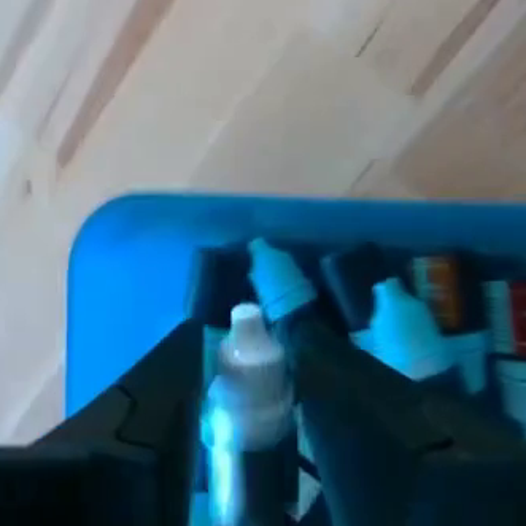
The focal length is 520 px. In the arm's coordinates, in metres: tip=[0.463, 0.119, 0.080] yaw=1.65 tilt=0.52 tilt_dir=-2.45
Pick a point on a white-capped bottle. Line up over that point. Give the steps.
White-capped bottle: at (251, 367)
Where the gripper would land: (259, 347)
Gap right in the image ≈ 0.000 m
Gap up in the image ≈ -0.003 m
Image right, in the arm's axes = (cos(yaw), sin(yaw)) = (cos(1.65), sin(1.65)) = (-0.079, 0.997)
Image up, in the arm's axes = (-sin(yaw), cos(yaw)) = (-0.997, -0.079)
Move = gap right × image right + gap up × image up = 0.000 × (-0.079, 0.997) + (-0.003) × (-0.997, -0.079) = (0.003, 0.000) m
Target = tip + move = (0.463, 0.119) + (0.003, 0.000) = (0.466, 0.119) m
Distance to move = √(0.003² + 0.000²) = 0.003 m
Lined up already (within 0.02 m)? 0.003 < 0.02, so yes
